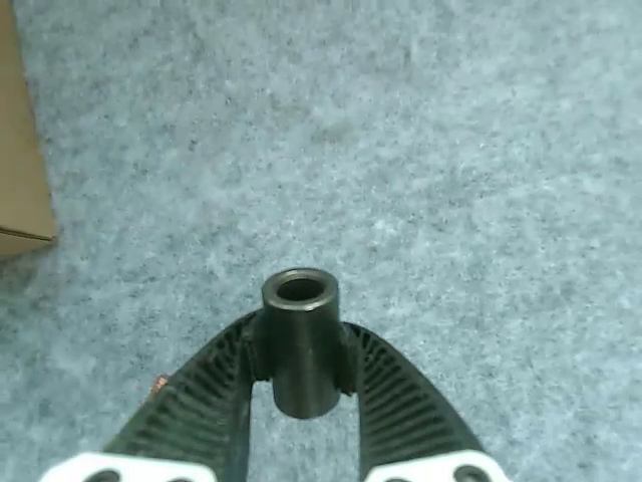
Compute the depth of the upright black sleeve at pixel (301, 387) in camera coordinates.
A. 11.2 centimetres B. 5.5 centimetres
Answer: A
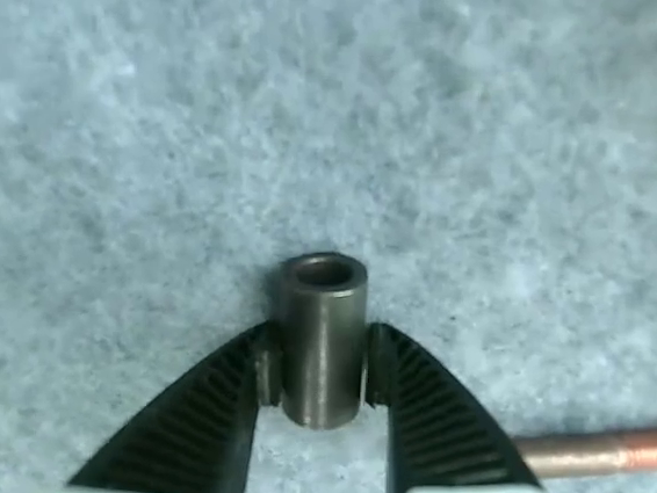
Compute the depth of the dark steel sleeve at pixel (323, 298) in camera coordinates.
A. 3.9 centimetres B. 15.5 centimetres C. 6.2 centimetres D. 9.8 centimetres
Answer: D
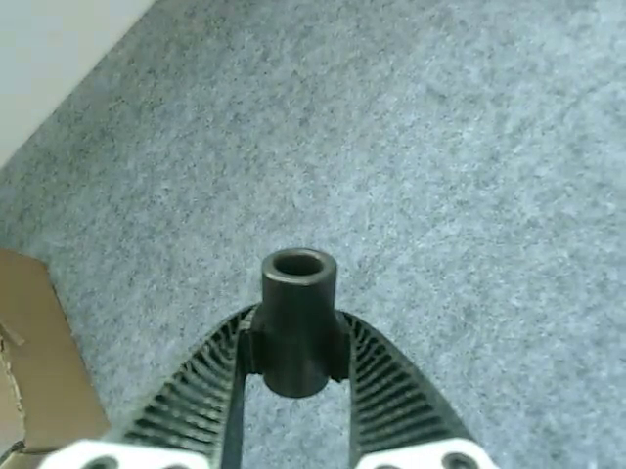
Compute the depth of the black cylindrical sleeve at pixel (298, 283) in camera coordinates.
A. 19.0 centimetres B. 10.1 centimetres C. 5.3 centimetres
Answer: B
